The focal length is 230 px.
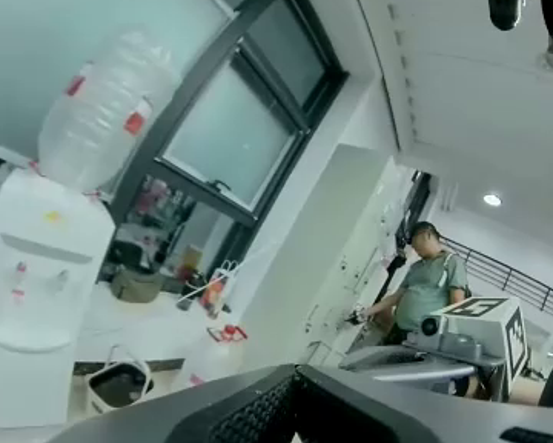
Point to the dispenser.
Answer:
[34, 299]

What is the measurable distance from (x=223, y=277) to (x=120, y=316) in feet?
2.09

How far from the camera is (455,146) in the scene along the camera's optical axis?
2050 millimetres

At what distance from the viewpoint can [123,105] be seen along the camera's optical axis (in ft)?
1.71

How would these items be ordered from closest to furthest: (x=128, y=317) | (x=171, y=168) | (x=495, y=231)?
(x=128, y=317), (x=171, y=168), (x=495, y=231)

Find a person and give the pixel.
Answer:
[426, 286]

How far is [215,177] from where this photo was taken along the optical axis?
1.41m

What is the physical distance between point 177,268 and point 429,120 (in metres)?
2.67

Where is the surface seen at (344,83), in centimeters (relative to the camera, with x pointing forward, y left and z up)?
(177.7, -55.0, 116.4)

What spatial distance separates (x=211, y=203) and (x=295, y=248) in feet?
1.92

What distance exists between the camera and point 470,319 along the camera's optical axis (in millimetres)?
141

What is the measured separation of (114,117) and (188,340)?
113.4 cm

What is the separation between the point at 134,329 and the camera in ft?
3.15

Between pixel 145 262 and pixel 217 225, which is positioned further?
pixel 217 225

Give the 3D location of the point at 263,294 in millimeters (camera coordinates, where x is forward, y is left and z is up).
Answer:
(1444, 88, -469)

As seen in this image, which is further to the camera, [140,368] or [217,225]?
[217,225]

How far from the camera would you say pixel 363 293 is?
1.79 m

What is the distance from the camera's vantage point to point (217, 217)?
1.71m

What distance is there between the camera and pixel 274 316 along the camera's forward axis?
1342mm
